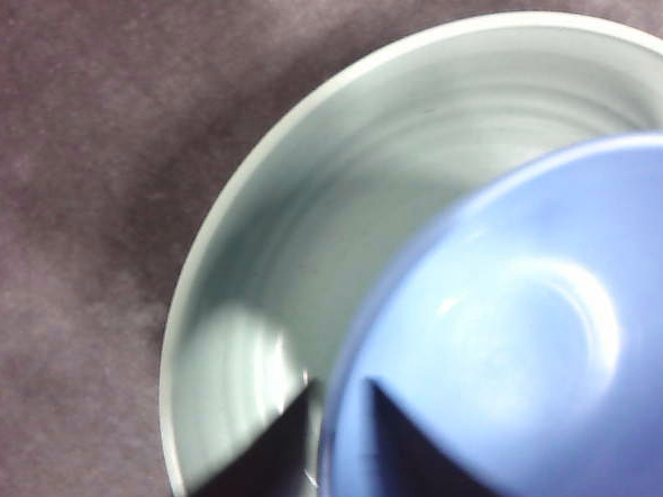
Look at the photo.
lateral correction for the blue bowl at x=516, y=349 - right 6.0 centimetres
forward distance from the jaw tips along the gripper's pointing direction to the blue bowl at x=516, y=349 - 5.4 centimetres
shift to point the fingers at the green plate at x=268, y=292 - left 2.5 centimetres, then up 0.7 centimetres
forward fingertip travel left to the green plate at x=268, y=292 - 4.5 centimetres
